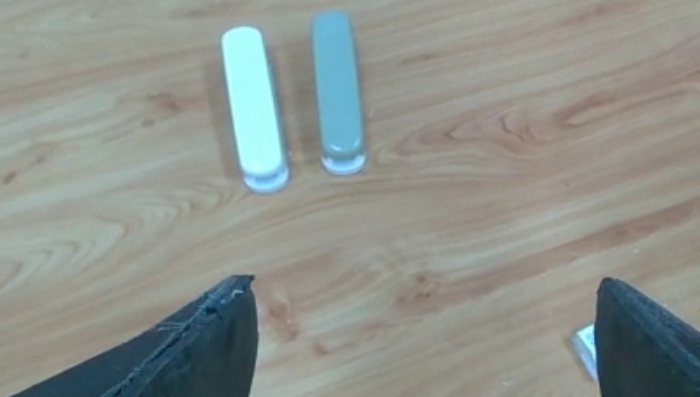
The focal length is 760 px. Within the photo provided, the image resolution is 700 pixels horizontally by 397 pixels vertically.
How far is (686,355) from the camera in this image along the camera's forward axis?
0.099m

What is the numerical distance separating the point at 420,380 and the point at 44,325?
0.766ft

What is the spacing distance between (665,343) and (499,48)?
487mm

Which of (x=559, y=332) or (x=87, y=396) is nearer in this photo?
(x=87, y=396)

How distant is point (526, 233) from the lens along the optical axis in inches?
19.78

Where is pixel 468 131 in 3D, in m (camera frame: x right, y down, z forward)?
(0.085, -0.048, 0.537)

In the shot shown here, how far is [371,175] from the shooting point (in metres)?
0.525

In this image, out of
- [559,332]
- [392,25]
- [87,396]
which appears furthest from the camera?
[392,25]

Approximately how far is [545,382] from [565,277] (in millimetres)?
70

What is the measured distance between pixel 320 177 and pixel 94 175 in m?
0.151

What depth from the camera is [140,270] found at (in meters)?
0.502

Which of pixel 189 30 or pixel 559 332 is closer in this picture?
pixel 559 332

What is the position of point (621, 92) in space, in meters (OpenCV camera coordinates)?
(0.201, -0.079, 0.547)

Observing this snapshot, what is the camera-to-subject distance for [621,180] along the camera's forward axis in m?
0.516

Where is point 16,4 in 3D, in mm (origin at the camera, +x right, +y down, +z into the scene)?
(-248, -145, 598)

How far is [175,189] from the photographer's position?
0.526 metres

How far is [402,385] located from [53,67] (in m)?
0.338

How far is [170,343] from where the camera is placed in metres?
0.108

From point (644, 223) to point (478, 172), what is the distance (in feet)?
0.389

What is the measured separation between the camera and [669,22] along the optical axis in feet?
1.881

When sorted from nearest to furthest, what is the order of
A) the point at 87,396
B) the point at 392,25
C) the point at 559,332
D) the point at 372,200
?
the point at 87,396 < the point at 559,332 < the point at 372,200 < the point at 392,25

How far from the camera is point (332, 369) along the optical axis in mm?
469
